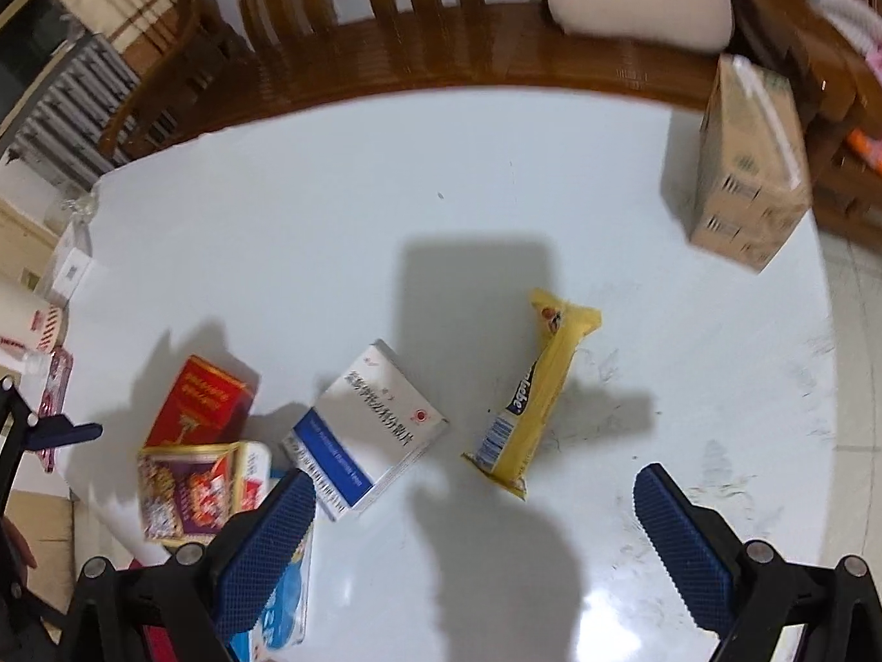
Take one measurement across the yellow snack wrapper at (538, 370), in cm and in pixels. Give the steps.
Actual size ≈ 9.5 cm
Endpoints: (491, 480), (569, 302)
Apparent size = sqrt((569 - 491)^2 + (480 - 302)^2) = 194 px
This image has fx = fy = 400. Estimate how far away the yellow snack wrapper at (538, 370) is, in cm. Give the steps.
Depth = focal length * actual size / apparent size = 400 * 9.5 / 194 = 19.6 cm
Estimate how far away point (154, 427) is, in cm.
19.8
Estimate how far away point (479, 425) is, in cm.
21.3
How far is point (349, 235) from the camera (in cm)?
26.4
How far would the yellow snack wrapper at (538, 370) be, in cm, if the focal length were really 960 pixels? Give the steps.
Depth = focal length * actual size / apparent size = 960 * 9.5 / 194 = 47.0 cm
